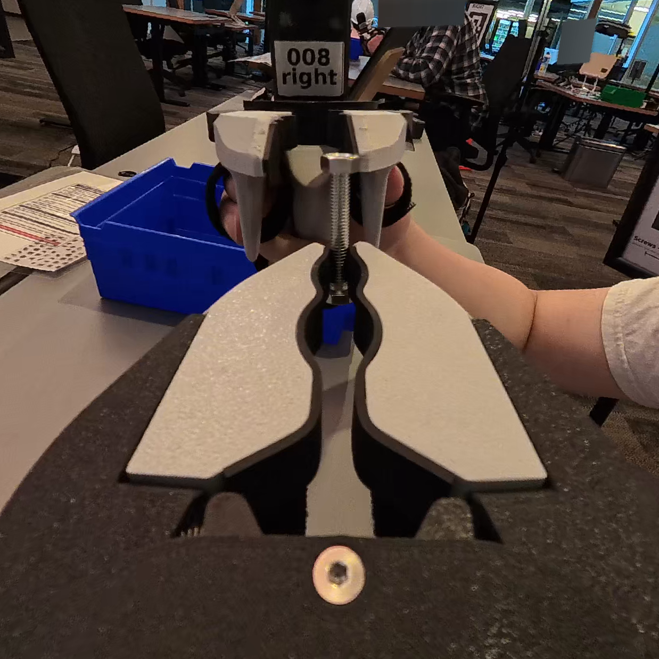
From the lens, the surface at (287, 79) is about 230 millimeters away.
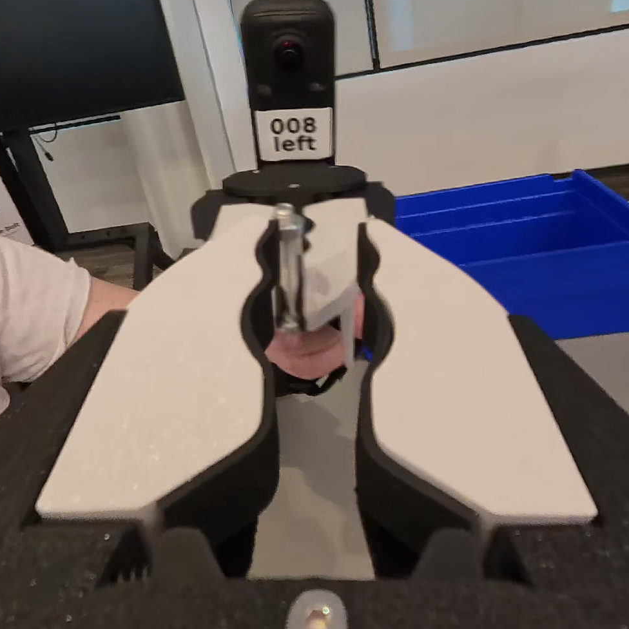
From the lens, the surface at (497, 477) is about 69 millimeters away.
